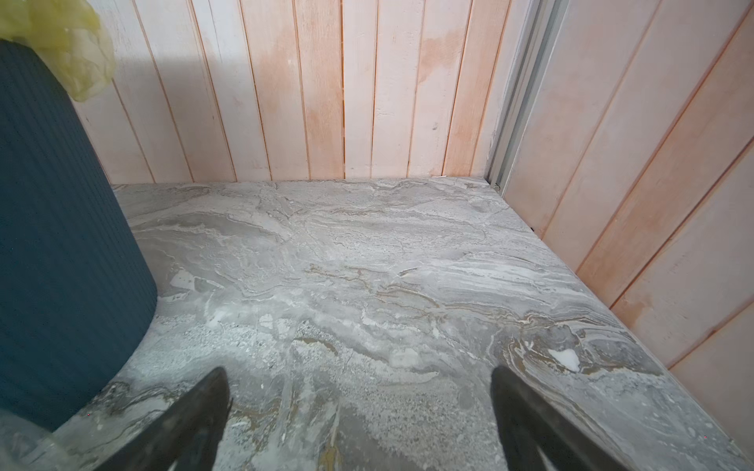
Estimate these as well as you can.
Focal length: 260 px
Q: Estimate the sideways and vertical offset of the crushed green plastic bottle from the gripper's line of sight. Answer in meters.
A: Adjust 0.15 metres left and 0.12 metres up.
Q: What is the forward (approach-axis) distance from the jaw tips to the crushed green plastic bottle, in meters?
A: Roughly 0.11 metres ahead of the tips.
